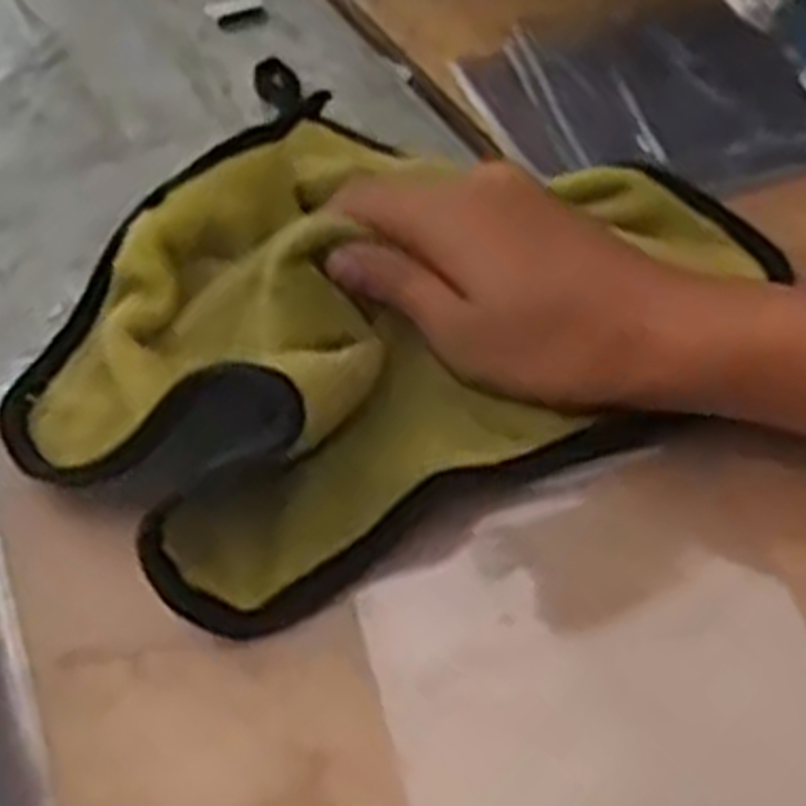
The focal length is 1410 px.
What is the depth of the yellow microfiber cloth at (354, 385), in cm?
48.7
